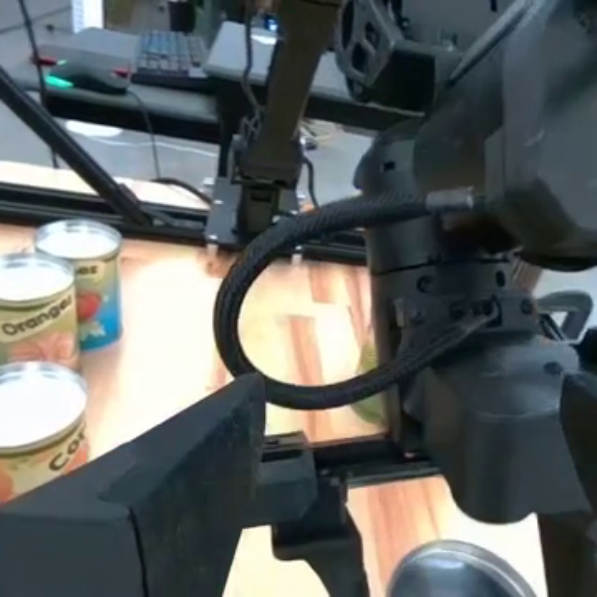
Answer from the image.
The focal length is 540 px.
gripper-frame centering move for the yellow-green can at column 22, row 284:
26.4 cm left; 6.8 cm down
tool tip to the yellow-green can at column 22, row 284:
38.4 cm
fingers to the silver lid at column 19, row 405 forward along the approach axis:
16.3 cm
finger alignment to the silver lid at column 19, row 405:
20.9 cm left; 10.4 cm down
